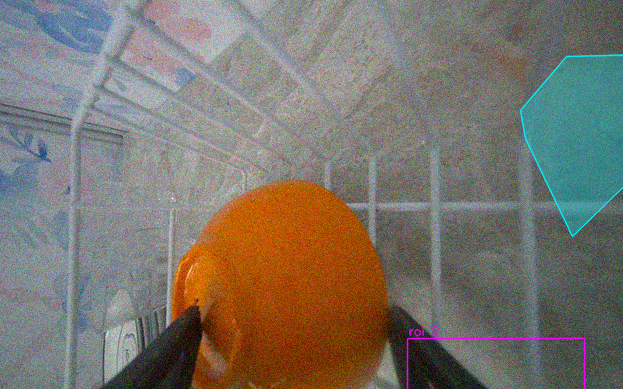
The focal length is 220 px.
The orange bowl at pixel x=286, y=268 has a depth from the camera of 8 cm.
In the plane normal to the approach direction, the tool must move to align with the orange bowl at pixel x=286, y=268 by 0 cm left and 3 cm up.
